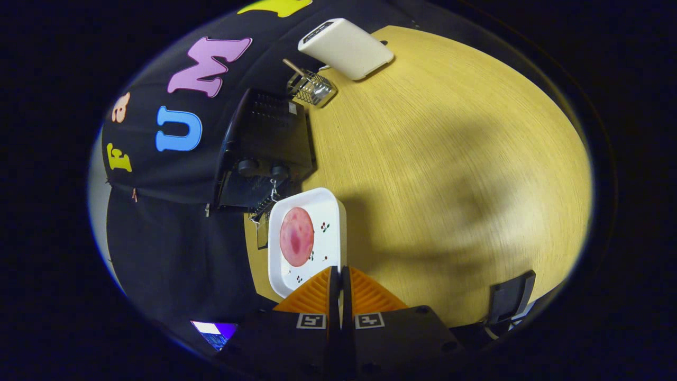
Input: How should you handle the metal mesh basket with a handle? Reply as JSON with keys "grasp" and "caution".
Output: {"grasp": "close the jaws gently on the handle", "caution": "keep it level and avoid crushing the mesh"}
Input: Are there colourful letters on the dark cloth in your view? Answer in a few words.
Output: Yes, there are.
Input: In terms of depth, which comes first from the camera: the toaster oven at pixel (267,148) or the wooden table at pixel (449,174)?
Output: The wooden table
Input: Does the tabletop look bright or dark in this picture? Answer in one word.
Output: Bright
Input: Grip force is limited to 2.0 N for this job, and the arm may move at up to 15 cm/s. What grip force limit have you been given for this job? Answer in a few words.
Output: 2.0 N
